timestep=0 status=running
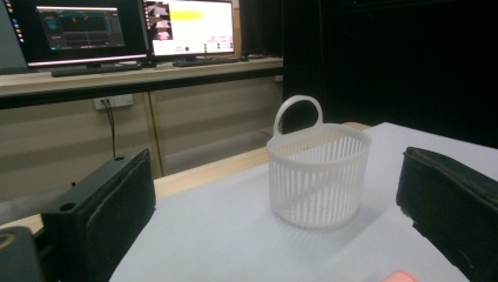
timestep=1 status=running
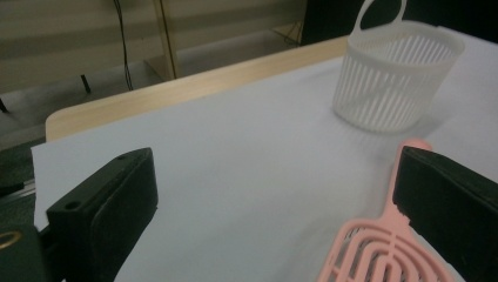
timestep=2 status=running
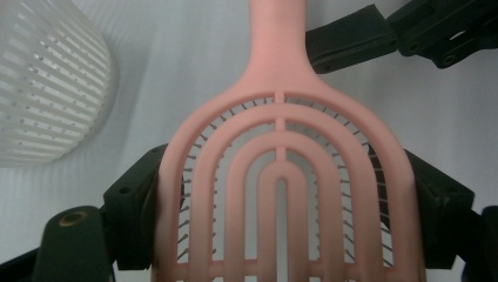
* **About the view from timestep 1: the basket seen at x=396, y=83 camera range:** 25 cm
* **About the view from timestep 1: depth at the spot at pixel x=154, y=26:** 127 cm
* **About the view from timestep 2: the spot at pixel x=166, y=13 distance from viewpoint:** 21 cm
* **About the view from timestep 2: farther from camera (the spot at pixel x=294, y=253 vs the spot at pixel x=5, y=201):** the spot at pixel x=5, y=201
